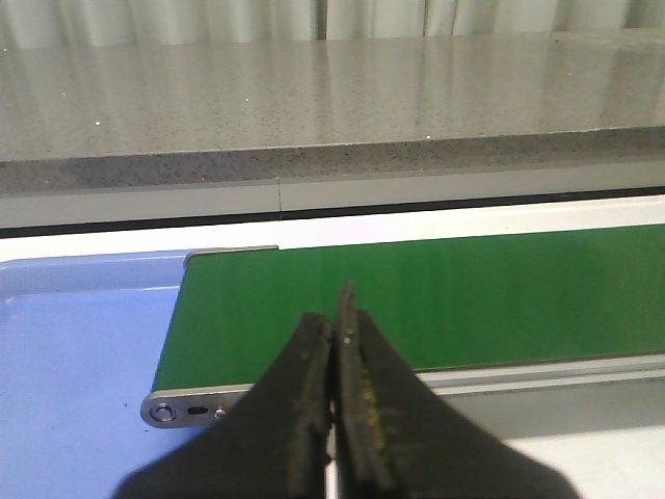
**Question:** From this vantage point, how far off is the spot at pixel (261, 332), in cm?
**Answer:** 35.2 cm

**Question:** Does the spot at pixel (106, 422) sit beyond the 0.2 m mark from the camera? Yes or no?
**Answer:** Yes

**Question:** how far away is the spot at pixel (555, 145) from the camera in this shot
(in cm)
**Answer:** 59.9 cm

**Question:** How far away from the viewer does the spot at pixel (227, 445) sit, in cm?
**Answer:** 6.6 cm

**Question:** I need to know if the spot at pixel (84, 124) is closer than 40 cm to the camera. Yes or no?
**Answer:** No

